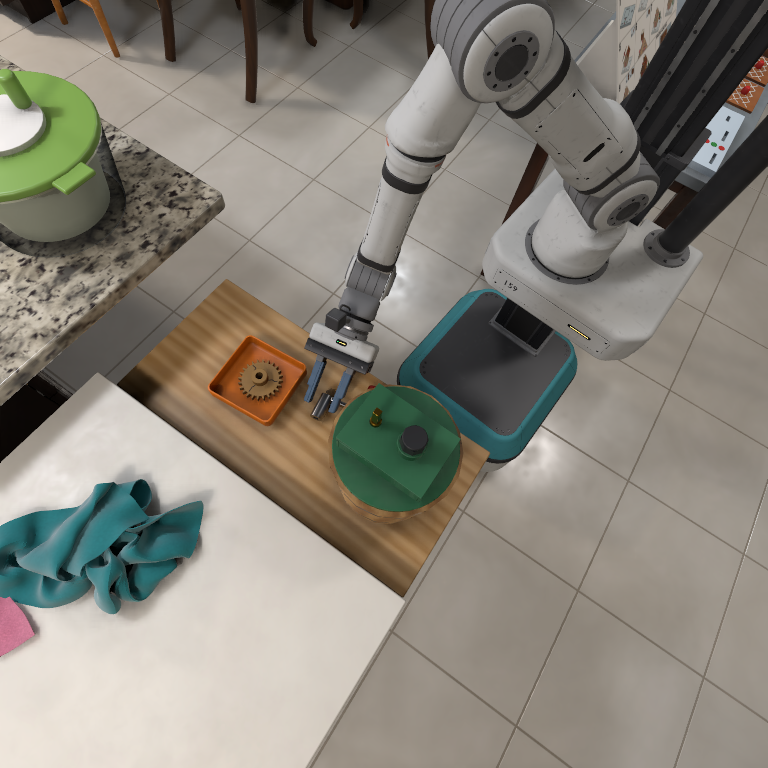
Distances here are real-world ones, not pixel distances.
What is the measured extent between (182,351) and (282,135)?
65.53 inches

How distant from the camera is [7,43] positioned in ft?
7.33

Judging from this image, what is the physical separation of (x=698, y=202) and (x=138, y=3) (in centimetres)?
290.9

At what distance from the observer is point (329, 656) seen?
24.93 inches

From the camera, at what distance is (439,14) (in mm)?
456

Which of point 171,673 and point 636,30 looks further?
point 636,30

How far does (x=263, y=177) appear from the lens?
2031 mm

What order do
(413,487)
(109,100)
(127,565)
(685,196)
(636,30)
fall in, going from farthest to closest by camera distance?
1. (109,100)
2. (685,196)
3. (636,30)
4. (127,565)
5. (413,487)

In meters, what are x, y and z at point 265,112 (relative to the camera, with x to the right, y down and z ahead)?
(-0.545, -1.249, 2.187)

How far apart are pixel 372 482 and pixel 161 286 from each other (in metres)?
1.51

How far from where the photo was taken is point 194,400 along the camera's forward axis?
2.696 feet

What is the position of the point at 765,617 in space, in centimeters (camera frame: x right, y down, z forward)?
(118.8, 72.7, 148.0)

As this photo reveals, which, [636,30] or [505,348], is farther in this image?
[505,348]

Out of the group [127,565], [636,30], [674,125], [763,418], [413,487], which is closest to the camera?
[413,487]

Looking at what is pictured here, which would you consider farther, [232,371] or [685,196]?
[685,196]

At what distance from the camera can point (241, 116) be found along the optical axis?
2164 millimetres

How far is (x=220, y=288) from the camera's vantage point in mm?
915

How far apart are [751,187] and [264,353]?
2544 millimetres

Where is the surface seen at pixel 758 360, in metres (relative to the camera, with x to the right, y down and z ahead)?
(1.464, -0.092, 1.858)

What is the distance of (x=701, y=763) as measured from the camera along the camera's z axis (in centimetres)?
131.4

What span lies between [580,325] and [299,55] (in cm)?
226.6

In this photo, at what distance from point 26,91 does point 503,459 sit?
1.31 metres

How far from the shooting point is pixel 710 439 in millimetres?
1707
